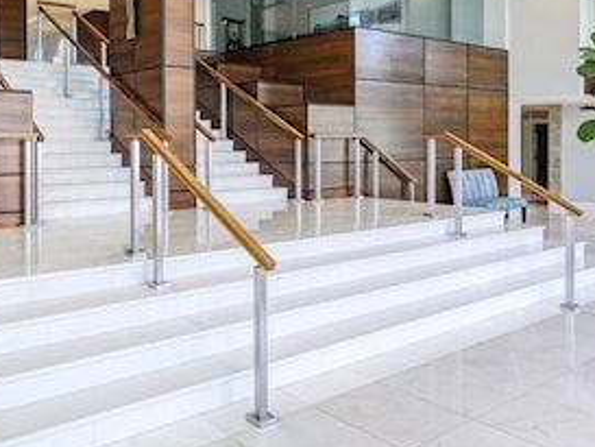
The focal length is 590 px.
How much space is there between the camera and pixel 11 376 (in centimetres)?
265

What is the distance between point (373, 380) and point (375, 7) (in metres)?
6.92

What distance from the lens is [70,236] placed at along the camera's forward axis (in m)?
4.54

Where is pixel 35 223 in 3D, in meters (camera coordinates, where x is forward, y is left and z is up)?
(4.98, 2.36, -0.01)

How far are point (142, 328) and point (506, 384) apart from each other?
2.11 meters

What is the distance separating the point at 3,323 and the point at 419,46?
846 centimetres

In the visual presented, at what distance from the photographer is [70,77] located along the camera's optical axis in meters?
7.58

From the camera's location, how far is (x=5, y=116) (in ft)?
15.9

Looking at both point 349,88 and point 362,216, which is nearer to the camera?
point 362,216

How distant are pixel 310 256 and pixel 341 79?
4.62m

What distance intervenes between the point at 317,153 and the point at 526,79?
18.7ft

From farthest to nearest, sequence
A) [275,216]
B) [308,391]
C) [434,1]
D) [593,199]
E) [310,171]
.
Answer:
[593,199] → [434,1] → [310,171] → [275,216] → [308,391]

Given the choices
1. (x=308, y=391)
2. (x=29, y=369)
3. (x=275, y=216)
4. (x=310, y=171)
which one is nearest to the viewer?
(x=29, y=369)

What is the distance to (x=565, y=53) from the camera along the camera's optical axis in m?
11.0

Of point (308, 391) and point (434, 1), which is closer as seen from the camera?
point (308, 391)

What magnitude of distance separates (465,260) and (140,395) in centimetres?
372

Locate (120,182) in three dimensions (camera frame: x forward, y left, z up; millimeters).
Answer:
(6191, 1943, 453)

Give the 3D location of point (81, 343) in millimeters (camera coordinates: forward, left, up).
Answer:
(3114, 1177, -646)

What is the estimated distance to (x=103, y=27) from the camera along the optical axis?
14803 mm

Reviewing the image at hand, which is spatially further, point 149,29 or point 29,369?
point 149,29

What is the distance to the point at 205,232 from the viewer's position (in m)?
5.08

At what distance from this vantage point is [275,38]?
9.75 meters

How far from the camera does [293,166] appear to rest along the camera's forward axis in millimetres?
7816
